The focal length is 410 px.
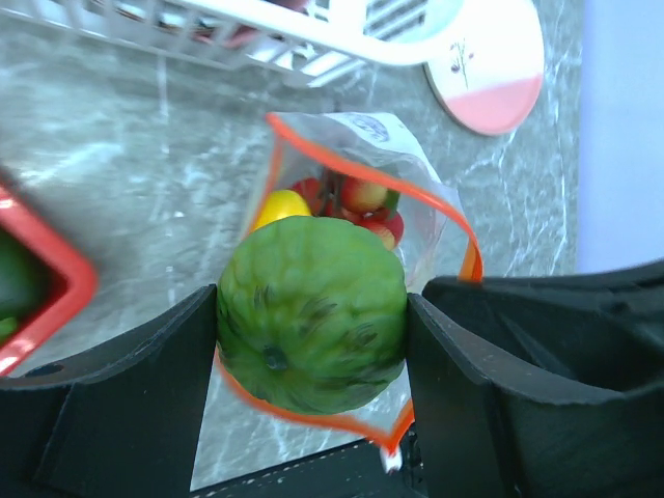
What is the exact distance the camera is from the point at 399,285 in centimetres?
13.1

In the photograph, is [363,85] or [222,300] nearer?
[222,300]

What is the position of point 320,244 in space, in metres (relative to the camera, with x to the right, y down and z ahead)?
(-0.003, -0.002, 0.125)

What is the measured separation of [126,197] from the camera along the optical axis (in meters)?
0.332

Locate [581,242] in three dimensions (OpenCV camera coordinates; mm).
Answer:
(400, -15, 642)

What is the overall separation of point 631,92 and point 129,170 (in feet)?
2.254

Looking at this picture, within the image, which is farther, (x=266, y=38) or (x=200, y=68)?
(x=200, y=68)

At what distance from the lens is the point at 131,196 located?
0.334 m

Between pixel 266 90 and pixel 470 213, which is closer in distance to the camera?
pixel 266 90

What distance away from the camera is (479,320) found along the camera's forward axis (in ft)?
0.593

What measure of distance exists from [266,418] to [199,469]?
0.358 m

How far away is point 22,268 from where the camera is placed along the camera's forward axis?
25.4cm

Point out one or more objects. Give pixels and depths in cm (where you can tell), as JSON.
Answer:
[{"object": "zip-top bag", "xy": [415, 171]}, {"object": "green bumpy fruit", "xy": [311, 297], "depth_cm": 11.8}]

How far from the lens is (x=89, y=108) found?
315mm

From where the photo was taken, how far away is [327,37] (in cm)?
23.3

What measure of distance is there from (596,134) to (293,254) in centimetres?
70.3

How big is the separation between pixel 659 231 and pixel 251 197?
1.911 feet

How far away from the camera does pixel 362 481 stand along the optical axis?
0.250ft
